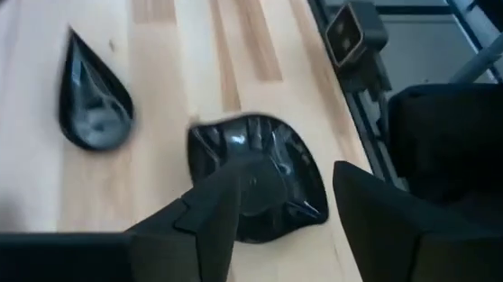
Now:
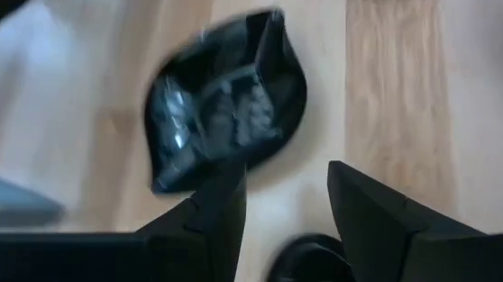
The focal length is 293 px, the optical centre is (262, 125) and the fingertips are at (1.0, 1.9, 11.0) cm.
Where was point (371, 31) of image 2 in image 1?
[80, 186]
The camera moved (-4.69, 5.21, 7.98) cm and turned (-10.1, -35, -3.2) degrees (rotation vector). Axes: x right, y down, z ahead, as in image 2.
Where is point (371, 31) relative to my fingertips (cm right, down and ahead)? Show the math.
Same point in image 1: (80, 186)
Lens distortion: small
Corrected for the turn = (80, 186) rotated by (10.1, 35, 3.2) degrees = (278, 123)
Disparity in x = 278 - 371 = -93 px
Pixels from centre = 278 - 262 = 16 px
Depth = (focal length * move right - pixels from centre * move ahead) / disparity = (293 * (-4.69) - 16 * 7.98) / (-93) = (-1374.17 - 127.68) / (-93) = -1501.85 / (-93) = 16.1 cm
Right of the camera = (x - centre x) * depth / focal length = (371 - 262) * 16.1 / 293 = 6.0 cm
Down from the camera = (y - centre y) * depth / focal length = (31 - 125) * 16.1 / 293 = -5.2 cm
From the fingertips = (right, down, depth) - fingertips = (6.0, -5.2, 16.1) - (1.0, 1.9, 11.0) = (5.0, -7.1, 5.1) cm
Is that point where the fingertips would close? no
